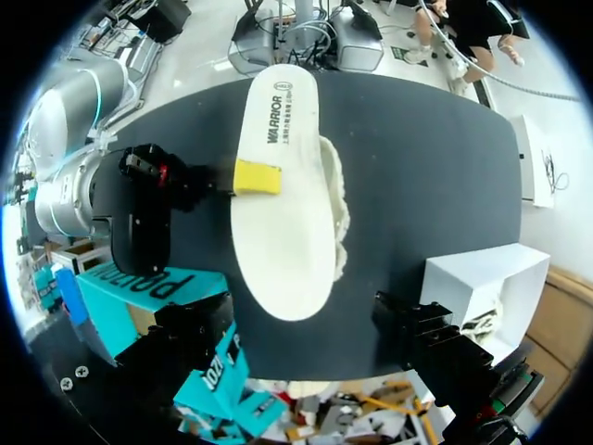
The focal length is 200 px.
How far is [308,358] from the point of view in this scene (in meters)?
0.366

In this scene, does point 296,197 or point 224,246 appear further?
point 224,246

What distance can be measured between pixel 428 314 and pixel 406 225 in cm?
29.1

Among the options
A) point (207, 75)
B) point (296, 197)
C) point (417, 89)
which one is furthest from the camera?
point (207, 75)

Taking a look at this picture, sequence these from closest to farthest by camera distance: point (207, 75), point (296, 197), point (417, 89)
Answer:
point (296, 197) → point (417, 89) → point (207, 75)

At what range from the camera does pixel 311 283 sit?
6.15 inches

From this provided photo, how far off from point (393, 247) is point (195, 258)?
1.212 feet

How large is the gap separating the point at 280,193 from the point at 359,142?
0.708ft

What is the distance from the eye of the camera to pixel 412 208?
1.019 feet

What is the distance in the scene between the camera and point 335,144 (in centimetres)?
29.8

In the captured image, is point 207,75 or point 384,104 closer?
point 384,104

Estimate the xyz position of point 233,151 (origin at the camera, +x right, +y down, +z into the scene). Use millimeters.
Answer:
(-116, -130, 303)

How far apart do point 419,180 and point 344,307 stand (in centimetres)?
27.3

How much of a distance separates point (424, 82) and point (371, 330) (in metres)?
1.528

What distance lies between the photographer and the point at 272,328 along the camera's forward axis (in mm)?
354

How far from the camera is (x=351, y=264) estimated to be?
32.9 cm

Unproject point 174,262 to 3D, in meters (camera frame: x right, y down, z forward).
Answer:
(-0.262, 0.072, 0.338)

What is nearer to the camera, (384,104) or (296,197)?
(296,197)

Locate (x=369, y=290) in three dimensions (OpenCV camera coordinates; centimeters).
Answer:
(12.5, 11.6, 33.6)

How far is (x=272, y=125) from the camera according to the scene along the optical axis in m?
0.152

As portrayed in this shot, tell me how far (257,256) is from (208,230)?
21.9 centimetres

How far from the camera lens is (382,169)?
0.302 meters

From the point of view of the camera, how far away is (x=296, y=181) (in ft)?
0.510
